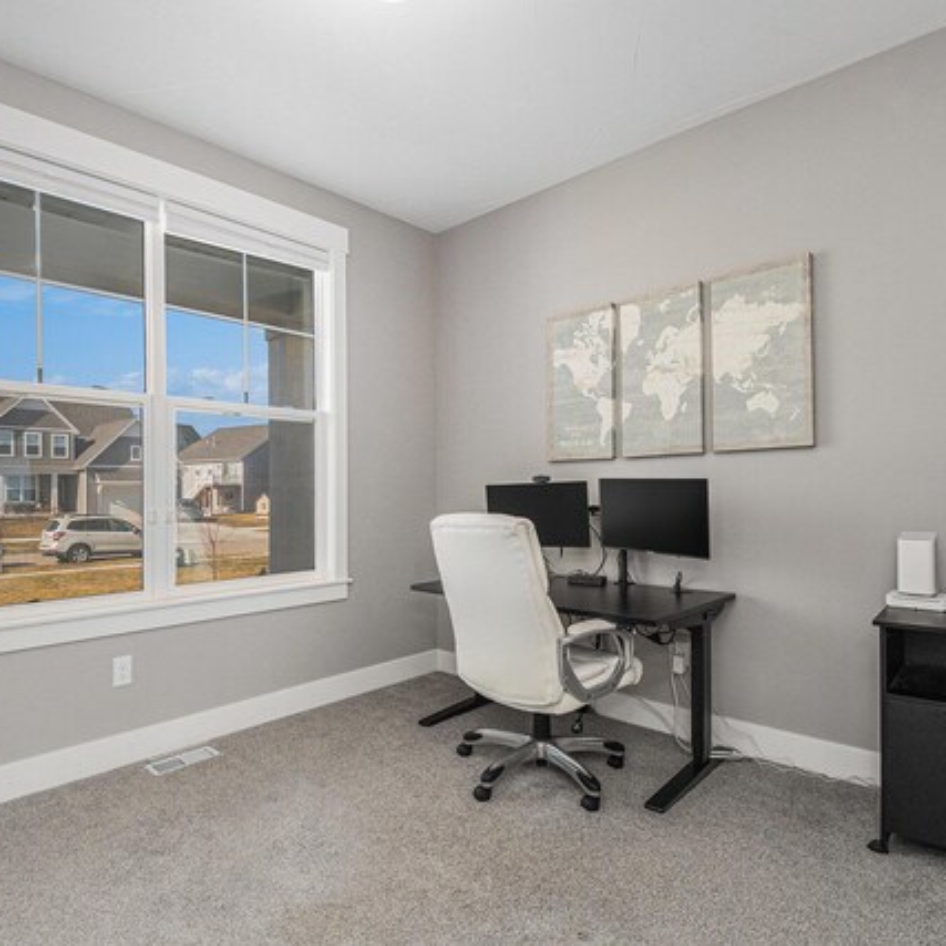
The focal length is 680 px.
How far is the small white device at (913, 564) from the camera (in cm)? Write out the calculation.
Edge pixels: (916, 531), (916, 595)
Physical span ≈ 22.7 cm
Span in the image = 595 − 531 = 64 px
Distance = focal length × physical span / span in the image = 680 × 22.7 / 64 = 241.2 cm
